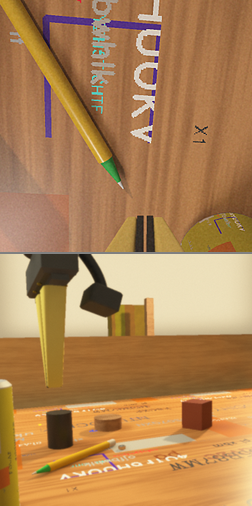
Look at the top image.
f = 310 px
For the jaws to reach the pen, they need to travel 4.8 cm to the left, 4.0 cm up and 9.1 cm forward.
